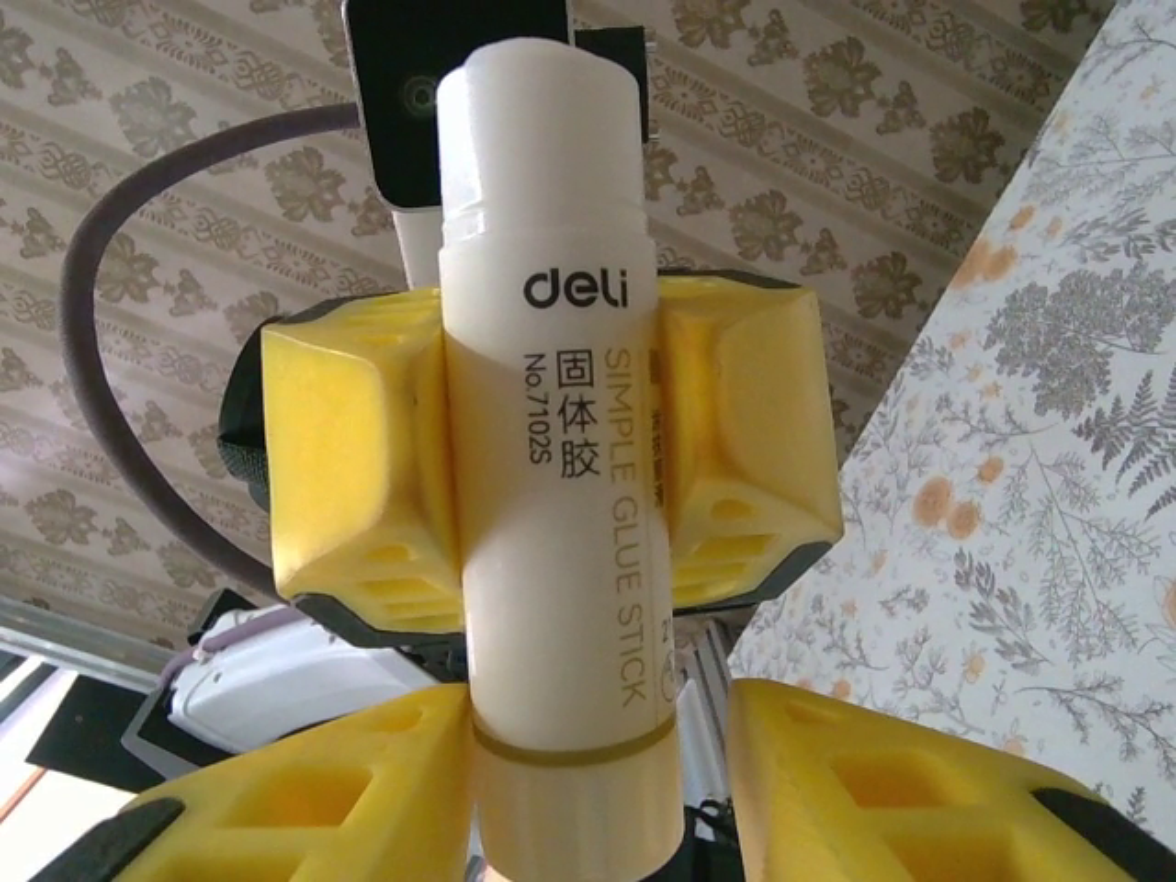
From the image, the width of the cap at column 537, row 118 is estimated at 0.9 inches.
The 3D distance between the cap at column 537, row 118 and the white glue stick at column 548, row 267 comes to 0.6 inches.
